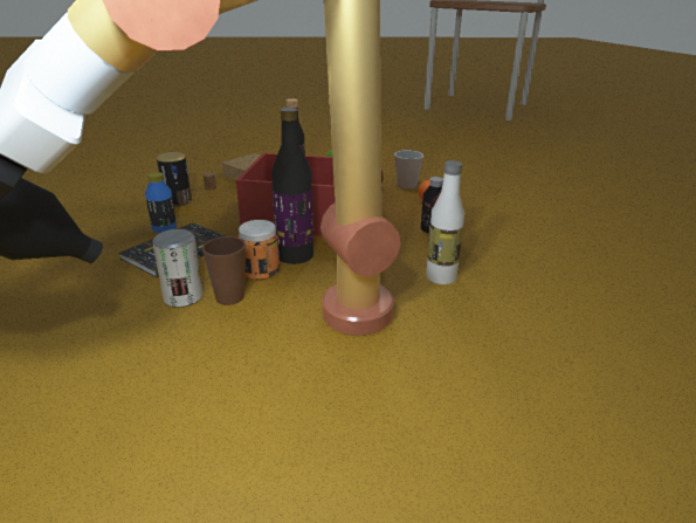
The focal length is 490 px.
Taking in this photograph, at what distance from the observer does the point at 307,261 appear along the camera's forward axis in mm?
1010

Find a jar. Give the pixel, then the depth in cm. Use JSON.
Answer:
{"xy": [260, 249], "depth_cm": 91.0}

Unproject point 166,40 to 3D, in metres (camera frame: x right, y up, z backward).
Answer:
(-0.152, 0.186, -0.413)

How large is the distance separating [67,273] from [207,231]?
27.4cm

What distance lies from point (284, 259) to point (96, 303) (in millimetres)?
338

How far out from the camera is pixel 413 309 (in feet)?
2.843

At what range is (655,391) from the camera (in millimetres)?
694

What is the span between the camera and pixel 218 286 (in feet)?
2.803

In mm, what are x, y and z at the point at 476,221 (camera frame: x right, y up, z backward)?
(314, 97, -1183)

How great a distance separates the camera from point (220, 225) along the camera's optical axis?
115.3 centimetres

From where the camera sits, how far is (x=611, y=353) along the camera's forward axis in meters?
0.764

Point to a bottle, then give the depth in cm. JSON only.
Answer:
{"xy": [159, 204], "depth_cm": 108.5}

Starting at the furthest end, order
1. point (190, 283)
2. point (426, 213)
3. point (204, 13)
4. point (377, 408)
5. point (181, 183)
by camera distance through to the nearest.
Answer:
point (181, 183) > point (426, 213) > point (190, 283) > point (377, 408) > point (204, 13)

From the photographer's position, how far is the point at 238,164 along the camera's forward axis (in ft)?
4.612

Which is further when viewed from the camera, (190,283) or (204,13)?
(190,283)

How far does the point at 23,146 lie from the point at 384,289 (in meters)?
0.560

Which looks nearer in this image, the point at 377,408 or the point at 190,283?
the point at 377,408

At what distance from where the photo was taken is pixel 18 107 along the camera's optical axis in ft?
1.389

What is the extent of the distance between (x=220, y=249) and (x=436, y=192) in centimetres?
48.6
